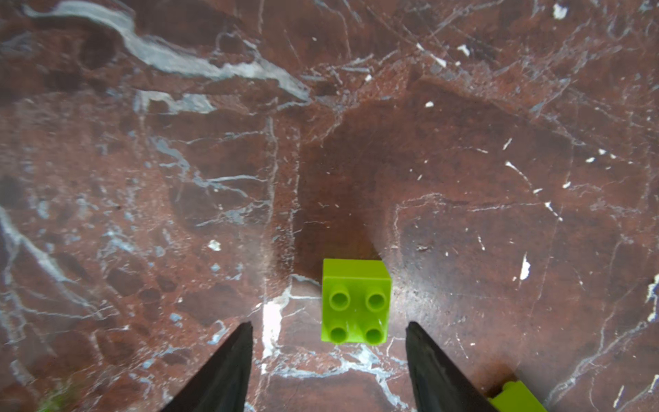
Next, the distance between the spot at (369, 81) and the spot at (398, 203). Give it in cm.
Somewhere around 5.6 centimetres.

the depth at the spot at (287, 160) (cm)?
Roughly 11.3 centimetres.

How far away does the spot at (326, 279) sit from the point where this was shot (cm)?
About 10.4 centimetres.

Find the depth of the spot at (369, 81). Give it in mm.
That's 106 millimetres.

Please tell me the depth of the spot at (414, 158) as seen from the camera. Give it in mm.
Its depth is about 113 millimetres.

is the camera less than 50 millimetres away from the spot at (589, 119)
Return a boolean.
False

